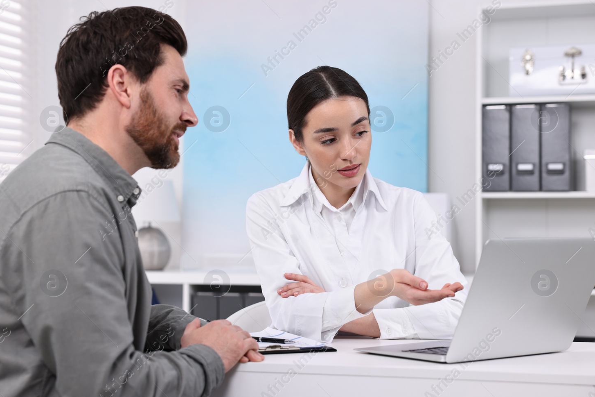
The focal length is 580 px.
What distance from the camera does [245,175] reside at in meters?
3.24

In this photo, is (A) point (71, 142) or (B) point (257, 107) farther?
(B) point (257, 107)

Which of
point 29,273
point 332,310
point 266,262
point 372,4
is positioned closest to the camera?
point 29,273

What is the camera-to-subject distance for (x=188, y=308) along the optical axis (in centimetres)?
284

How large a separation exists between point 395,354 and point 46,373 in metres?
0.59

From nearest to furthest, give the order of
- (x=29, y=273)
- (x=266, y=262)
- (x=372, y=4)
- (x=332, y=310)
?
(x=29, y=273) → (x=332, y=310) → (x=266, y=262) → (x=372, y=4)

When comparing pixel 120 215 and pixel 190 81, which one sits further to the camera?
pixel 190 81

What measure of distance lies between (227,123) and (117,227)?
7.84 ft

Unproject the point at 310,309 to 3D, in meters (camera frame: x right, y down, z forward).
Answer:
(0.03, 0.27, 1.41)

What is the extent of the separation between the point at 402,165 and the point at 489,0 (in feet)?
3.23

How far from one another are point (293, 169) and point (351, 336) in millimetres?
1764

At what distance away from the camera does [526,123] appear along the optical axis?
270cm

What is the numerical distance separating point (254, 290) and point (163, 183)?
800mm

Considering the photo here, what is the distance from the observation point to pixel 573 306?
3.67 ft

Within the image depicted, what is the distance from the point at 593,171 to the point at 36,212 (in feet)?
8.31

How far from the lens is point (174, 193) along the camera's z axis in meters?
3.20

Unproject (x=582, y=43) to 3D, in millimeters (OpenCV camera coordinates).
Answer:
(1381, -749, 2820)

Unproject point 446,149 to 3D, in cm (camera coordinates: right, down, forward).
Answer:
(79, -26, 309)

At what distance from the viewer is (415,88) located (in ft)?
10.1

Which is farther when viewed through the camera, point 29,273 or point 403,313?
point 403,313

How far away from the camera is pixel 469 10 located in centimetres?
309

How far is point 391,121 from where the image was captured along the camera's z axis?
307cm

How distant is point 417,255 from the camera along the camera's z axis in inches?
67.0
